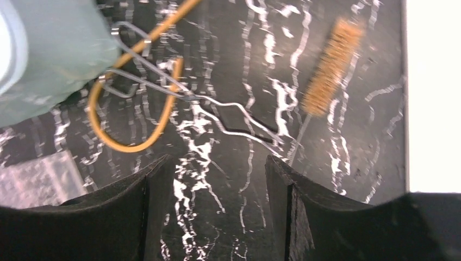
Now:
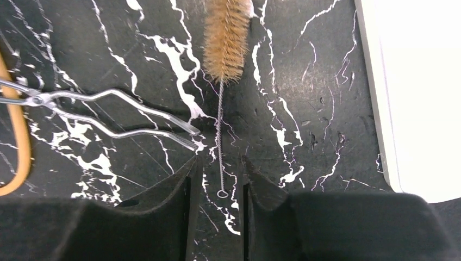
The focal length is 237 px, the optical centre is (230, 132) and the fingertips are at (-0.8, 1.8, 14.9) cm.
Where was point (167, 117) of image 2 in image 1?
[265, 129]
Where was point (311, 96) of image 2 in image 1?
[364, 141]
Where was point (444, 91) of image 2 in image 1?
out of view
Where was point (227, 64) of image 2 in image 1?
[317, 106]
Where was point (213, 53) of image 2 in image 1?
[310, 97]
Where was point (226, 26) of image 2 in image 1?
[323, 85]
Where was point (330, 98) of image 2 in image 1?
[376, 146]
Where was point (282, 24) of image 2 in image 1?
[355, 92]
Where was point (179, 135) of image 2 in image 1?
[267, 144]
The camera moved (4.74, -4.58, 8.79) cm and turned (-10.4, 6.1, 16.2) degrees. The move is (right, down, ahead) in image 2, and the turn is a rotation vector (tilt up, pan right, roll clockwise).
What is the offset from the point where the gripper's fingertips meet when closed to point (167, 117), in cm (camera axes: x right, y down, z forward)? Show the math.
Same point in image 1: (265, 129)
Lens distortion: small
With the camera's turn undone = (265, 129) rotated by (10.4, -6.1, -16.2) degrees = (232, 80)
Parallax in x = 232 - 167 = 65 px
Pixels from centre = 232 - 230 = 2 px
Depth = (focal length * move right - pixels from centre * move ahead) / parallax = (237 * 4.74 - 2 * 8.79) / 65 = (1123.38 - 17.58) / 65 = 1105.8 / 65 = 17.0 cm
Right of the camera = (x - centre x) * depth / focal length = (167 - 230) * 17.0 / 237 = -4.5 cm
Down from the camera = (y - centre y) * depth / focal length = (117 - 132) * 17.0 / 237 = -1.1 cm
From the fingertips = (right, down, depth) - fingertips = (-4.5, -1.1, 17.0) - (-0.8, 1.8, 14.9) = (-3.7, -2.9, 2.1) cm
Would the fingertips close on that exact spot? no
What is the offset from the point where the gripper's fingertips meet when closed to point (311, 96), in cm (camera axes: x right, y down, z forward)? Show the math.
Same point in image 1: (364, 141)
Lens distortion: small
With the camera's turn undone = (364, 141) rotated by (10.4, -6.1, -16.2) degrees = (327, 65)
Parallax in y = 65 - 96 = -31 px
Pixels from centre = 65 - 132 = -67 px
Depth = (focal length * move down - pixels from centre * move ahead) / parallax = (237 * (-4.58) - (-67) * 8.79) / (-31) = (-1085.46 - (-588.93)) / (-31) = -496.53 / (-31) = 16.0 cm
Right of the camera = (x - centre x) * depth / focal length = (311 - 230) * 16.0 / 237 = 5.5 cm
Down from the camera = (y - centre y) * depth / focal length = (96 - 132) * 16.0 / 237 = -2.4 cm
From the fingertips = (right, down, depth) - fingertips = (5.5, -2.4, 16.0) - (-0.8, 1.8, 14.9) = (6.3, -4.2, 1.1) cm
Would the fingertips close on that exact spot? no
